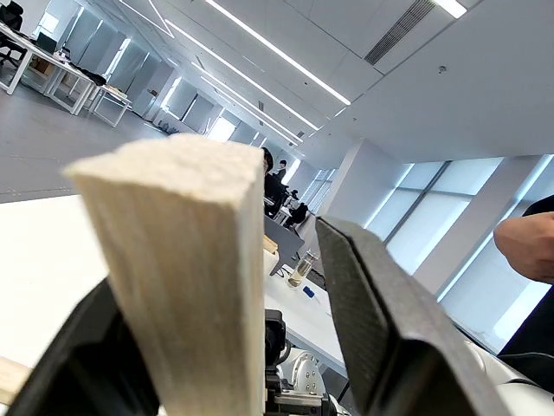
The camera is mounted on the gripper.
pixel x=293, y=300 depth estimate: 1.044m
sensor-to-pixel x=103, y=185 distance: 0.046m
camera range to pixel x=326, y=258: 0.080m
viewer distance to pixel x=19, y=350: 0.280m
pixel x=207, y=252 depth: 0.050m
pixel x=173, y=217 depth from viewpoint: 0.048m
